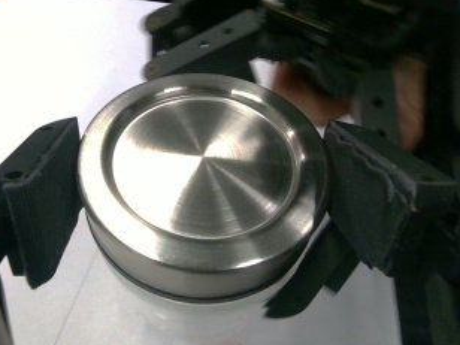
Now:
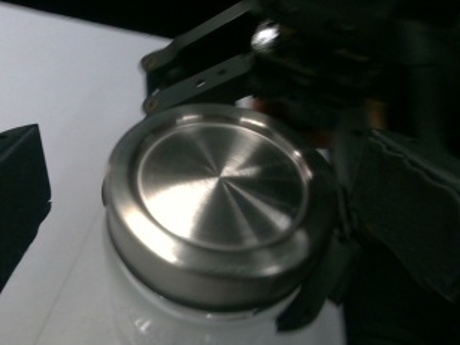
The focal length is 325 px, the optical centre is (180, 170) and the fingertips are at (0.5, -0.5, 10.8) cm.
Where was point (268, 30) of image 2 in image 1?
out of view
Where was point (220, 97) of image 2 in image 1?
[231, 58]
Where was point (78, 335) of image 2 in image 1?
[106, 317]
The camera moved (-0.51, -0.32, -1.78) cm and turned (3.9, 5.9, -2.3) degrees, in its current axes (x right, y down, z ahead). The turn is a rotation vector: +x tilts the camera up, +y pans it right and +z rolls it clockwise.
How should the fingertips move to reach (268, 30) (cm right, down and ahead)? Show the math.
Same point in image 1: out of view, so can't triangulate
Depth ≈ 13.0 cm
Right of the camera = (x − centre x) × depth / focal length = (268 − 180) × 13.0 / 325 = 3.5 cm
Down from the camera = (y − centre y) × depth / focal length = (30 − 170) × 13.0 / 325 = -5.6 cm
Offset = (right, down, depth) − fingertips = (3.5, -5.6, 13.0) − (0.5, -0.5, 10.8) = (3.0, -5.1, 2.2) cm
Would closing now pinch that exact spot? no
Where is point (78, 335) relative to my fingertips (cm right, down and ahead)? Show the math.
Same point in image 1: (106, 317)
Lens distortion: small
Without the rotation = (106, 317) rotated by (-3.9, -5.9, 2.3) degrees = (60, 346)
Shift in x = 60 − 78 = -18 px
Pixels from centre = 60 − 180 = -120 px
Depth = (focal length × move right − pixels from centre × move ahead) / shift = (325 × (-0.51) − (-120) × (-1.78)) / (-18) = (-165.75 − 213.6) / (-18) = -379.35 / (-18) = 21.1 cm
Right of the camera = (x − centre x) × depth / focal length = (78 − 180) × 21.1 / 325 = -6.6 cm
Down from the camera = (y − centre y) × depth / focal length = (335 − 170) × 21.1 / 325 = 10.7 cm
Offset = (right, down, depth) − fingertips = (-6.6, 10.7, 21.1) − (0.5, -0.5, 10.8) = (-7.1, 11.2, 10.3) cm
Would closing now pinch that exact spot? no
